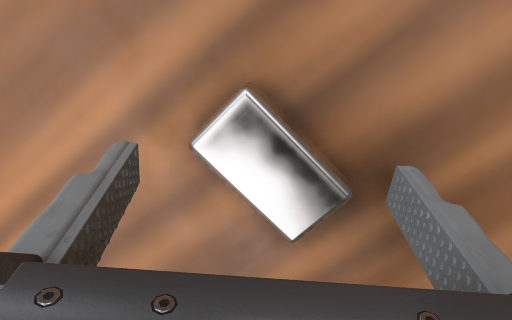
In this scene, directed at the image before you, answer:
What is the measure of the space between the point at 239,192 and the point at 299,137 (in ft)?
0.121

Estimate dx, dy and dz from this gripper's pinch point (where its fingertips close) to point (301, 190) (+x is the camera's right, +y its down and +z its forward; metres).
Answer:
(0.015, 0.008, 0.002)

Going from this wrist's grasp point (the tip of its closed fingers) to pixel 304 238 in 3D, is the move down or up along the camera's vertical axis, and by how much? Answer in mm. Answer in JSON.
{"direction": "down", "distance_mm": 35}

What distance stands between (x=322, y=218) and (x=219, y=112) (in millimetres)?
67

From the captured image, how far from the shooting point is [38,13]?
0.549 feet

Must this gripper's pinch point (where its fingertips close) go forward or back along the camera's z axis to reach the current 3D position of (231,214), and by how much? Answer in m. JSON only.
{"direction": "forward", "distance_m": 0.029}

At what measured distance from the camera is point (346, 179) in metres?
0.175

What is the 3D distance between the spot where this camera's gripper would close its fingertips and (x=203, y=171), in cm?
3.8

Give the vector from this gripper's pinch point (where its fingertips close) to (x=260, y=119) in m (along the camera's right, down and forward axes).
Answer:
(-0.003, -0.023, -0.008)

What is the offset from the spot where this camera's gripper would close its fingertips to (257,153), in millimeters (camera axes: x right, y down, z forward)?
(-4, -9, -2)

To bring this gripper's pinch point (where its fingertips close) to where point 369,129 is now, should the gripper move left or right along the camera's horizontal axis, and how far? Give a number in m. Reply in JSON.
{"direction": "right", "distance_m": 0.048}

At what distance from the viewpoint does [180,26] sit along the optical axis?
6.46 inches

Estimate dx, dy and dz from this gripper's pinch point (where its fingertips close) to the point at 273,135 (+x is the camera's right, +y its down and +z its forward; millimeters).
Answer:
(3, -16, -6)

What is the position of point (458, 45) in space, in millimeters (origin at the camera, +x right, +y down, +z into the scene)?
(86, -48, 158)

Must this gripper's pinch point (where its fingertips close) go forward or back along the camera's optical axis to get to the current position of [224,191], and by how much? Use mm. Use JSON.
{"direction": "forward", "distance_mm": 25}

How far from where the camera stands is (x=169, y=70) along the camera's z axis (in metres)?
0.171

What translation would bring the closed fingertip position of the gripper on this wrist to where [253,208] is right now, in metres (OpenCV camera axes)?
(-0.006, 0.016, 0.008)

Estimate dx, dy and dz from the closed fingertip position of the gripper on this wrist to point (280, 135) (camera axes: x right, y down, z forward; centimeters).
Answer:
(0.5, -1.6, -0.6)

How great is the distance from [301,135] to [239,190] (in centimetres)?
3.7

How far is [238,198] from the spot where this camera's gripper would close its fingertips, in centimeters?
3.2
